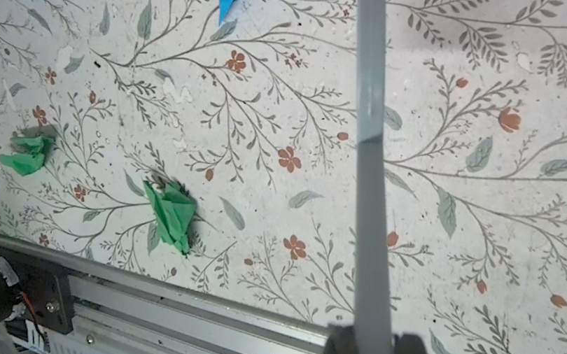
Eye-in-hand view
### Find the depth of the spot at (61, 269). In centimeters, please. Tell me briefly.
The camera is separated from the spot at (61, 269) by 54.5 cm.

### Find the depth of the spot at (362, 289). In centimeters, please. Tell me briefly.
The camera is separated from the spot at (362, 289) by 9.4 cm.

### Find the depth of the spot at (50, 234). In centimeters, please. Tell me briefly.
The camera is separated from the spot at (50, 234) by 54.4 cm.

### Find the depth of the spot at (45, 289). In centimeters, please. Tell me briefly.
The camera is separated from the spot at (45, 289) by 55.9 cm.

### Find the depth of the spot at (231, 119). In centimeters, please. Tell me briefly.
The camera is separated from the spot at (231, 119) by 35.5 cm.

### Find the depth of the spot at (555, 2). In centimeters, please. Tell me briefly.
The camera is separated from the spot at (555, 2) by 20.4 cm.

